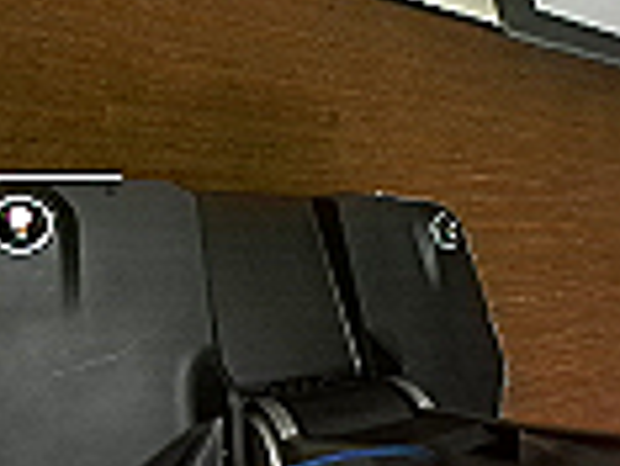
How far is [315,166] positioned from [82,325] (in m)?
0.478

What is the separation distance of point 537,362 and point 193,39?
97.3 cm

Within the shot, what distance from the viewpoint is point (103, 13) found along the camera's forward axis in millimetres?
838

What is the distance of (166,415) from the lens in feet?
1.449

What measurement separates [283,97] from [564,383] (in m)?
0.825

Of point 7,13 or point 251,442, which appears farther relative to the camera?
point 7,13

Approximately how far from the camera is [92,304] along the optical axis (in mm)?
448

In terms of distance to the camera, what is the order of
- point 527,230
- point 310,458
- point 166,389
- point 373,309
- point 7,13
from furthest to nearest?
point 527,230 > point 7,13 > point 373,309 > point 166,389 > point 310,458

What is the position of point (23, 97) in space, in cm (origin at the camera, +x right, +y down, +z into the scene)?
(-45.6, -21.5, 75.1)

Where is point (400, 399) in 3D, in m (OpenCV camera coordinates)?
(0.087, 0.162, 0.469)

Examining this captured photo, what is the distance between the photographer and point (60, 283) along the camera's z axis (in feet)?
1.449

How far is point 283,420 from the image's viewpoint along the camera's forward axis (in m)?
0.408

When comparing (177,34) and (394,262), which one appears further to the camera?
(177,34)

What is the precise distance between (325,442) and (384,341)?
0.749ft

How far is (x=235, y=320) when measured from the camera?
53.9 centimetres

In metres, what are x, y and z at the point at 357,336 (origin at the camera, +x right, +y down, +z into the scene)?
(0.058, 0.126, 0.587)

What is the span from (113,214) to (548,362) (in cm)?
95.0

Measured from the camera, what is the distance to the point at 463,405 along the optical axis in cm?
62.1

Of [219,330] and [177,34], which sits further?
[177,34]

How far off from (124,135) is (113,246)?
361mm

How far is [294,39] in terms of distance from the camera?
0.981 metres

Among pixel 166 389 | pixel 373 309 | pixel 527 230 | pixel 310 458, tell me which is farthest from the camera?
pixel 527 230

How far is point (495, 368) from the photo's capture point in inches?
26.79
